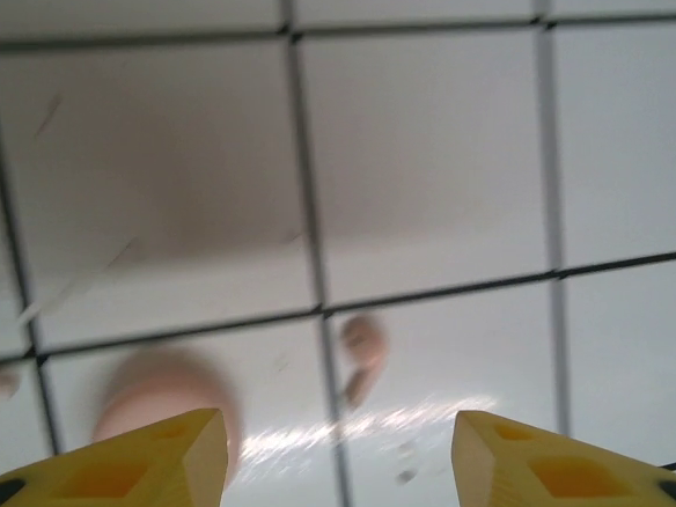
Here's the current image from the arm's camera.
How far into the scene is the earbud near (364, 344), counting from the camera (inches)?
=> 6.9 in from the camera.
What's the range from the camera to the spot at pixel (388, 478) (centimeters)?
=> It's about 18.3 cm away.
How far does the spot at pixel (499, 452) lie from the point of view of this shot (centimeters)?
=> The depth is 7.1 cm.
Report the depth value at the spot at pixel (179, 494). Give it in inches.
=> Roughly 2.5 in from the viewpoint.
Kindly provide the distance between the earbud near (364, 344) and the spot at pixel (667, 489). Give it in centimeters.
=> ~11.9 cm
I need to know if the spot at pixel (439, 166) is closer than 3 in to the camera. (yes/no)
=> no
